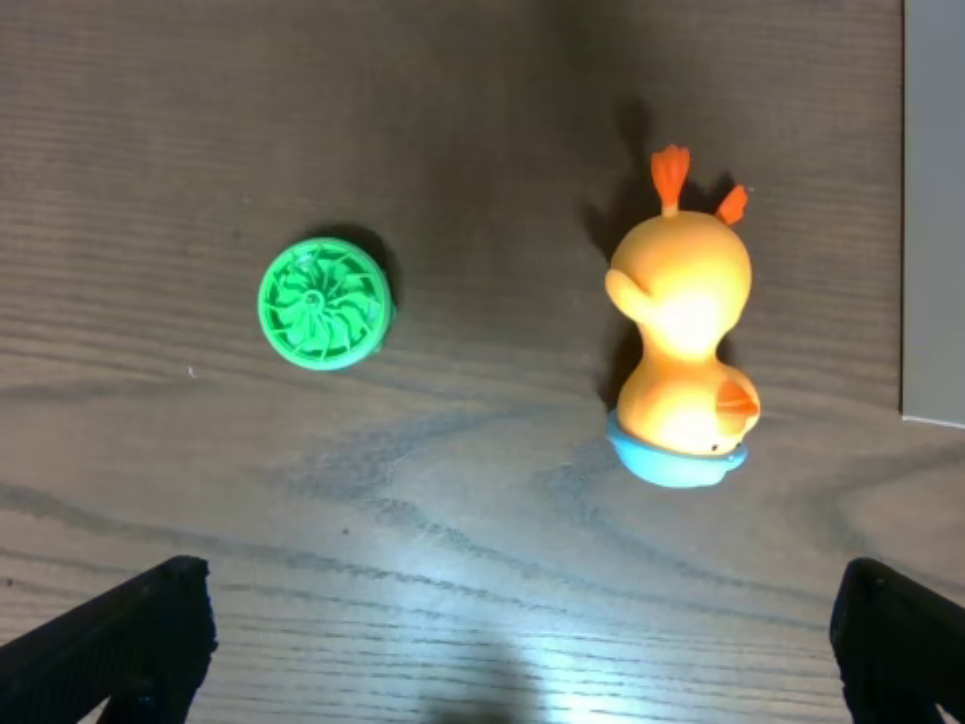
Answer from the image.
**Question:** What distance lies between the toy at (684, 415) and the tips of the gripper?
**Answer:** 5.9in

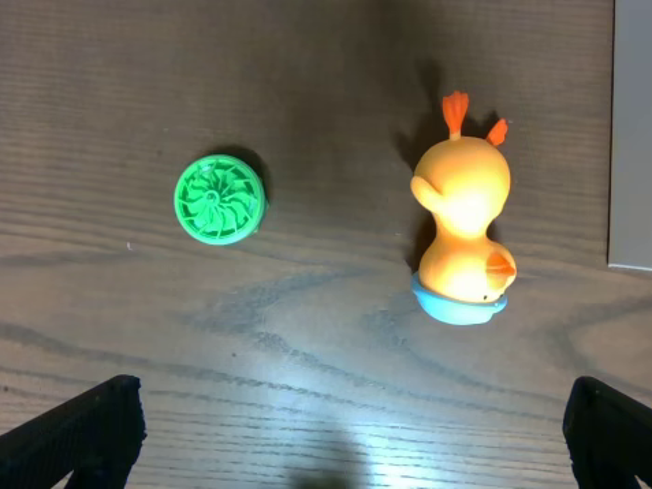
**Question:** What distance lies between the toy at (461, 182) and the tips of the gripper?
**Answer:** 6.5in

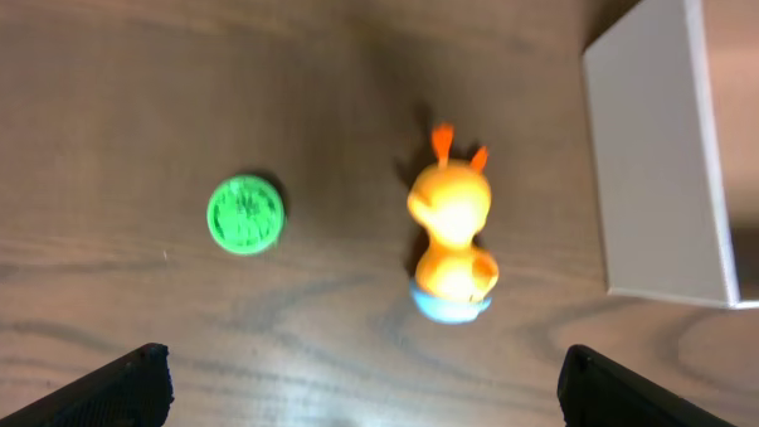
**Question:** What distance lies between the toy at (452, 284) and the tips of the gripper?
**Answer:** 6.6in

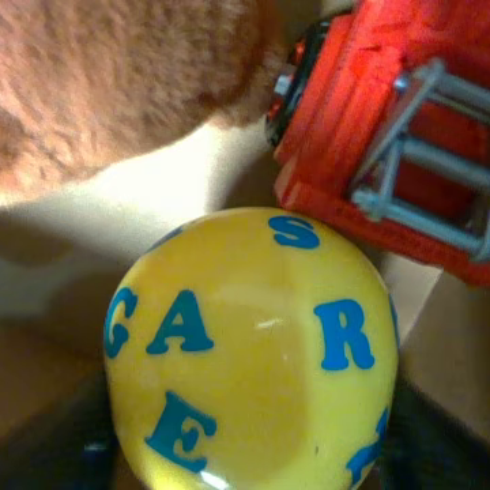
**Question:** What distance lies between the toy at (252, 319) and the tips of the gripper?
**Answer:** 1.3in

